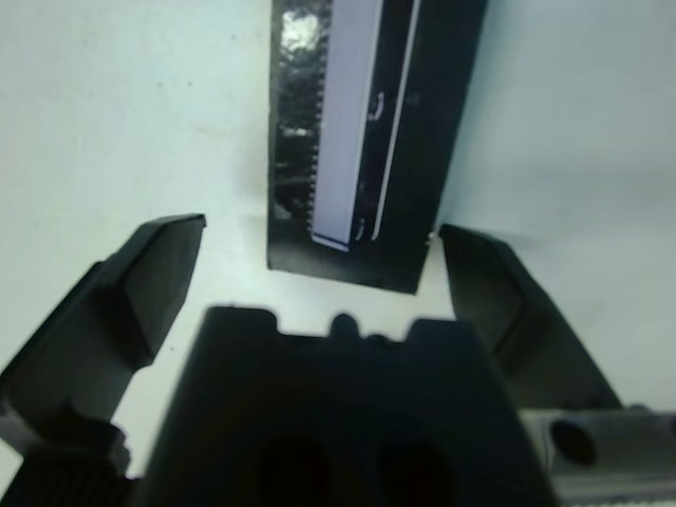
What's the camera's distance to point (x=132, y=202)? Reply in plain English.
Close to 153 mm.
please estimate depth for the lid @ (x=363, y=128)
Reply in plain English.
The lid @ (x=363, y=128) sits about 97 mm away.
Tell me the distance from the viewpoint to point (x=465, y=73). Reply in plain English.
The camera is 87 mm from point (x=465, y=73).
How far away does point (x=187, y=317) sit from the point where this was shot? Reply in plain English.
Around 175 mm.
